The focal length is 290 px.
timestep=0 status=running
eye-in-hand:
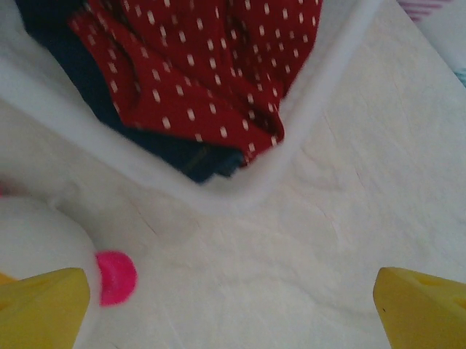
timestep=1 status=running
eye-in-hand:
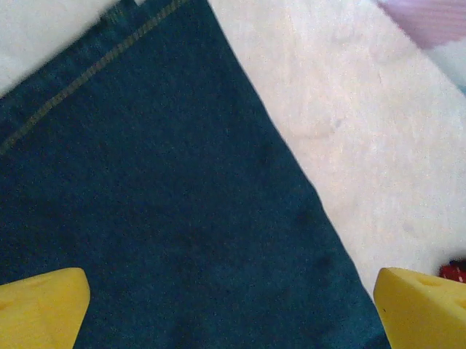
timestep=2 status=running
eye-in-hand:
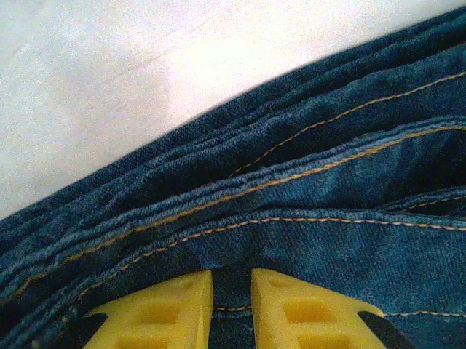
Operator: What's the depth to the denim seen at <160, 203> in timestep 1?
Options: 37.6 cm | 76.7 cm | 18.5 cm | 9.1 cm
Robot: 18.5 cm
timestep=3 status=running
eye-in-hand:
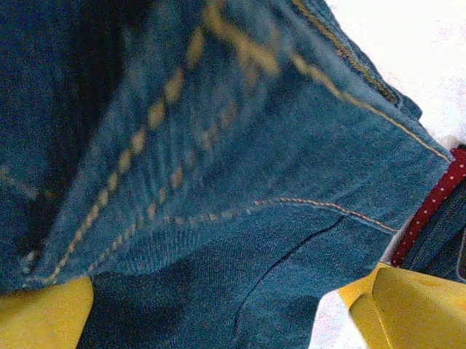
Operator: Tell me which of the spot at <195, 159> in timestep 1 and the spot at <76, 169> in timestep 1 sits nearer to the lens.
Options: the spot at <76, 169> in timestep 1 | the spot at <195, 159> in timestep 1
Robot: the spot at <76, 169> in timestep 1
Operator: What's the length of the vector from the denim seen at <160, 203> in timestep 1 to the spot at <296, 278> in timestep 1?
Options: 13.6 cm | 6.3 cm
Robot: 13.6 cm
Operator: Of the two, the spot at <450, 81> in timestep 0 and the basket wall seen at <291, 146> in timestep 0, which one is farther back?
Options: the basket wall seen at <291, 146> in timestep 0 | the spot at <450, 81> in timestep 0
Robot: the spot at <450, 81> in timestep 0
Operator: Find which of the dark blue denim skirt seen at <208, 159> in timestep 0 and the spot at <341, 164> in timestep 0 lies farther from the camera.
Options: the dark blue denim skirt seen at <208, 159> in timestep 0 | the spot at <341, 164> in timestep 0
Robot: the spot at <341, 164> in timestep 0
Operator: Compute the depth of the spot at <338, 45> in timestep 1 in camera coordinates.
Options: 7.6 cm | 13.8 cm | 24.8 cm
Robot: 24.8 cm
